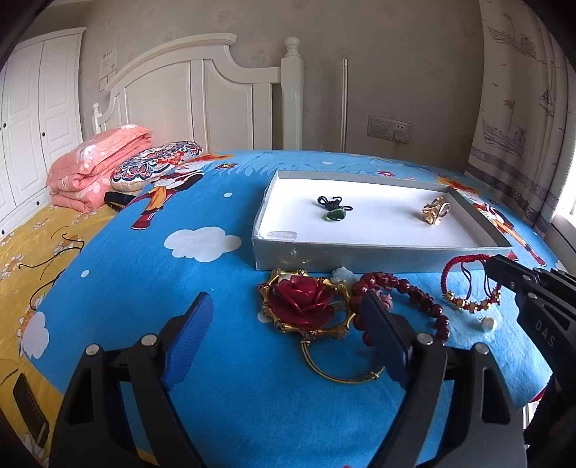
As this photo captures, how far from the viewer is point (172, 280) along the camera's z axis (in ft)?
0.572

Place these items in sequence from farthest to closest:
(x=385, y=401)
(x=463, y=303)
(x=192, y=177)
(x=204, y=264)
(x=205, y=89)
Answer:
(x=205, y=89), (x=192, y=177), (x=204, y=264), (x=463, y=303), (x=385, y=401)

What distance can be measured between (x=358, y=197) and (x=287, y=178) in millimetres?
104

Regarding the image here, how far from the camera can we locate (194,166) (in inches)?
16.72

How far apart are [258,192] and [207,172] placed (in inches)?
5.66

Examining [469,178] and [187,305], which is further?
[469,178]

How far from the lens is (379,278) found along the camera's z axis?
0.485 feet

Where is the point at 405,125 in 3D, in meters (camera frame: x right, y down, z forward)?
(0.465, -0.436, 0.702)

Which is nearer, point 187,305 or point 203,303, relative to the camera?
point 203,303

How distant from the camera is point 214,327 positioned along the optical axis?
5.50 inches

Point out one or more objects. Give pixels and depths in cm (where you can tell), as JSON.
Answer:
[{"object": "red rose brooch", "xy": [302, 304], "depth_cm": 13.1}, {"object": "patterned pillow", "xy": [154, 168], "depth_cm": 57.9}, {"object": "blue cartoon sheet", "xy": [144, 274], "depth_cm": 17.9}, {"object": "folded pink quilt", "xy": [98, 165]}, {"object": "gold bangle", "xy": [339, 374]}, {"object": "pearl", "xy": [487, 323]}]

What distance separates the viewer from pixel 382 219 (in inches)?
9.95

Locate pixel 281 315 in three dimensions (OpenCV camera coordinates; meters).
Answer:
(-0.004, 0.049, 0.132)

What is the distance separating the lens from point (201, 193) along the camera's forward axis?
0.325m

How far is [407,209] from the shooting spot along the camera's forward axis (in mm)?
275

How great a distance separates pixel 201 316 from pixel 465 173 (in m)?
0.806

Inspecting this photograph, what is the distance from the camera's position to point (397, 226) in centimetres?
24.2

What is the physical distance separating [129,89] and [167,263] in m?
1.361
